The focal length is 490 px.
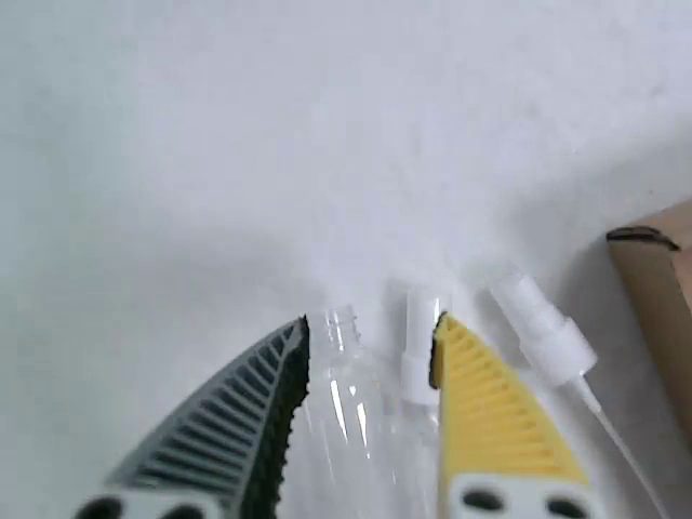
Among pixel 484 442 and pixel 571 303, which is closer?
pixel 484 442

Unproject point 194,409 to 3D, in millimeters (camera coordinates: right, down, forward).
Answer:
(-30, 29, 96)

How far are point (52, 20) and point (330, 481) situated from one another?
0.259 meters

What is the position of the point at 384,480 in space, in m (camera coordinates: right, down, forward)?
(0.016, 0.096, 0.216)

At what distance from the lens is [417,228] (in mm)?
211

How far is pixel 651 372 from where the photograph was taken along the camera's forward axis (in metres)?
0.192

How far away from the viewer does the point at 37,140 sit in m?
0.243

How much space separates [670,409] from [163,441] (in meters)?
0.192

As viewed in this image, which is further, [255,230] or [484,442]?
[255,230]

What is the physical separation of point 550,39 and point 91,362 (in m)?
0.254

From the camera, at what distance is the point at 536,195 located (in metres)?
0.202

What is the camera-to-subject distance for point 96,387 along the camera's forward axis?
0.240m

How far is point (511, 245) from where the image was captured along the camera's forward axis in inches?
8.04

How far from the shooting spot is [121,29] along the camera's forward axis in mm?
235

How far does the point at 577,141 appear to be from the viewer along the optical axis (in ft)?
0.651

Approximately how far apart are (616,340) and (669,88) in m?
0.102

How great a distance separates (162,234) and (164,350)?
5.6cm

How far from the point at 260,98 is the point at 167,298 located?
0.338 feet

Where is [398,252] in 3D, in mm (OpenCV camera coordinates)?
(22, -4, 213)

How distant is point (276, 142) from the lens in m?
0.222
